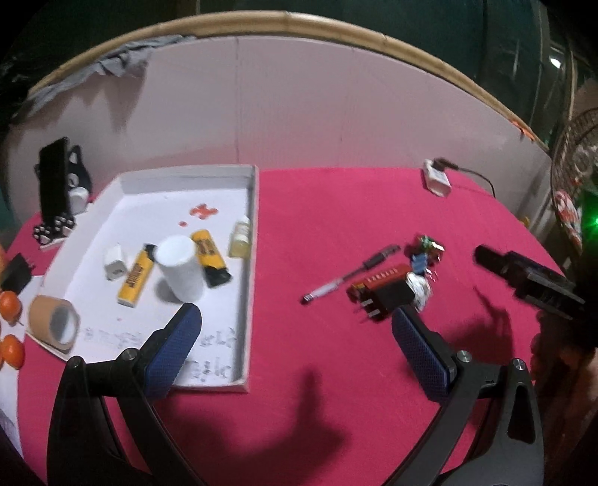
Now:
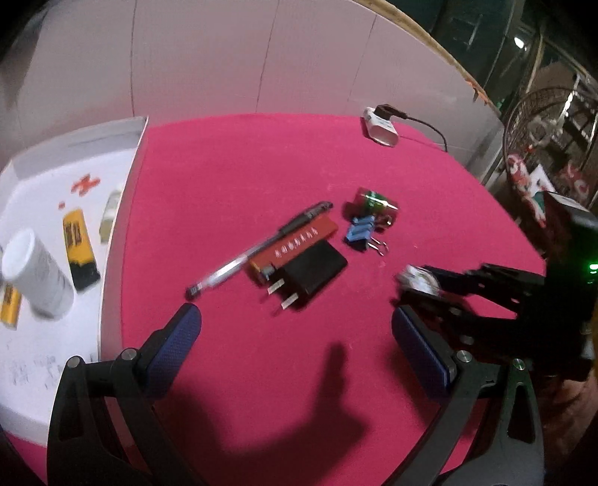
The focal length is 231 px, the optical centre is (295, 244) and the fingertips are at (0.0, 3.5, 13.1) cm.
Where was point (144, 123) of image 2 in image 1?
[254, 170]
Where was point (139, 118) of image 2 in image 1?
[247, 166]
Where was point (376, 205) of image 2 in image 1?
[428, 246]
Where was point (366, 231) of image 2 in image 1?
[423, 266]
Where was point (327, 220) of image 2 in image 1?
[397, 258]
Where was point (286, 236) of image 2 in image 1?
[371, 269]
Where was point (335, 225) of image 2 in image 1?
[402, 262]
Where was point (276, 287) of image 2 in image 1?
[366, 303]
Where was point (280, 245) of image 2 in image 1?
[370, 275]
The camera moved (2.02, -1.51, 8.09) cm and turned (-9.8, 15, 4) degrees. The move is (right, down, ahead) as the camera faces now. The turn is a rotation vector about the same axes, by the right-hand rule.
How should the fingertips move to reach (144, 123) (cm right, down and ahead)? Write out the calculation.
Same point in image 1: (254, 170)
Lens distortion: too large to triangulate
Depth ≈ 19.3 cm
Right of the camera ≈ -17.2 cm
Down from the camera ≈ -13.8 cm
Offset = (right, down, depth) - fingertips = (-17.2, -13.8, 19.3) - (0.0, 3.5, 13.1) = (-17.2, -17.3, 6.2) cm
Between the fingers? no
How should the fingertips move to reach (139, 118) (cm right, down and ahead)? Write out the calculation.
Same point in image 1: (247, 166)
Lens distortion: too large to triangulate
Depth ≈ 18.9 cm
Right of the camera ≈ -18.0 cm
Down from the camera ≈ -14.5 cm
Offset = (right, down, depth) - fingertips = (-18.0, -14.5, 18.9) - (0.0, 3.5, 13.1) = (-18.0, -18.0, 5.8) cm
Between the fingers? no
